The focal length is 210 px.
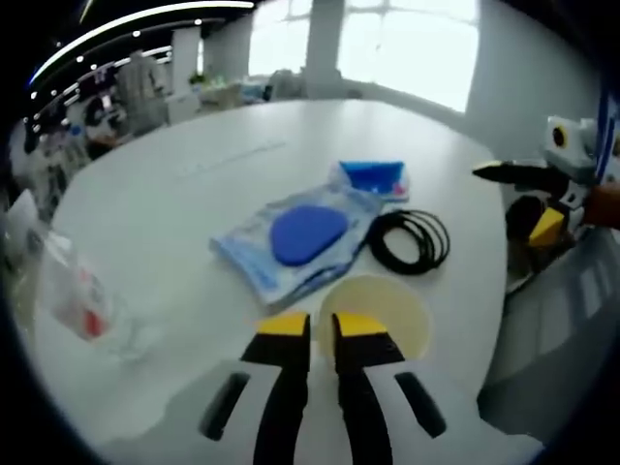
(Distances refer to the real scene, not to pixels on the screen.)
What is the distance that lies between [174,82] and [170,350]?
5.51 m

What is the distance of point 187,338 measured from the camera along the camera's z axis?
144 millimetres

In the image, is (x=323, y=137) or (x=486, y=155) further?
(x=486, y=155)

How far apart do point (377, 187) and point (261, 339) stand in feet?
1.06

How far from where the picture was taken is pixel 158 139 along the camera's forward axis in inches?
20.28

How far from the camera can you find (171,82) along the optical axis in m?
2.95

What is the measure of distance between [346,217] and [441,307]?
174 mm

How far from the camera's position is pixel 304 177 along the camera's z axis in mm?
370

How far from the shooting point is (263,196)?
1.036 ft

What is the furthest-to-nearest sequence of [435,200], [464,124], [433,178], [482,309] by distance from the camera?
[464,124], [433,178], [435,200], [482,309]

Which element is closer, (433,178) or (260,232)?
(260,232)

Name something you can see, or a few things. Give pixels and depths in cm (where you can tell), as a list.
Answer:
- pale paper cup (380, 312)
- plastic water bottle (77, 291)
- cable coil (409, 241)
- smaller blue packet (373, 178): 35.0 cm
- round white table (194, 194): 30.3 cm

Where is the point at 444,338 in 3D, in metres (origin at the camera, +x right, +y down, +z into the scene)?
(0.136, 0.120, 0.168)

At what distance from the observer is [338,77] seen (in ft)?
4.66

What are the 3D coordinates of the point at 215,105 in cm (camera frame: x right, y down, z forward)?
(-169.9, -203.1, 264.3)

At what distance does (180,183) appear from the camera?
1.060 ft

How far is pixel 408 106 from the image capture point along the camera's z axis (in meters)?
1.90

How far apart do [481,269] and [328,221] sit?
25.6 centimetres
